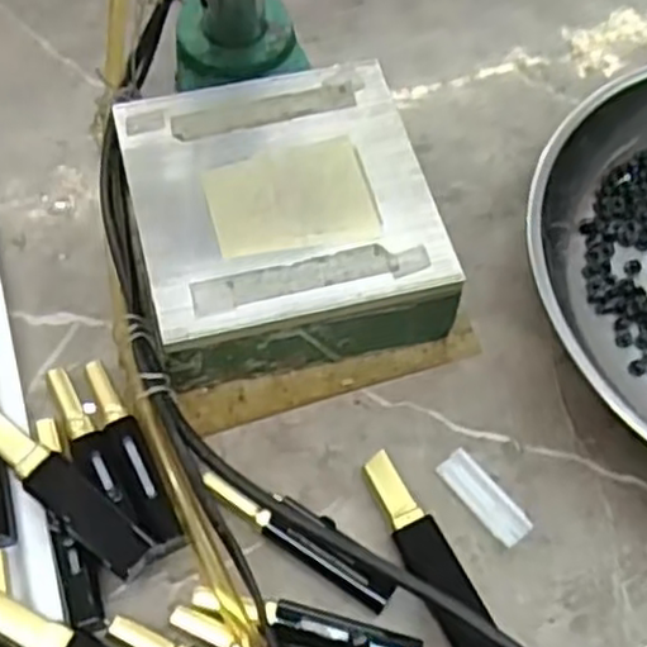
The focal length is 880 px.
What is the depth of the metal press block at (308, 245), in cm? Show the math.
Edges: (140, 252), (432, 193)
Physical size ≈ 13.0 cm
Size in pixels = √((432 - 140)² + (252 - 193)²) = 298 px
Depth = focal length · physical size / size in pixels = 880 · 13.0 / 298 = 38.4 cm
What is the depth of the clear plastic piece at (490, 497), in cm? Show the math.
Edges: (446, 458), (522, 538)
Physical size ≈ 4.4 cm
Size in pixels = √((522 - 446)² + (538 - 458)²) = 110 px
Depth = focal length · physical size / size in pixels = 880 · 4.4 / 110 = 35.2 cm
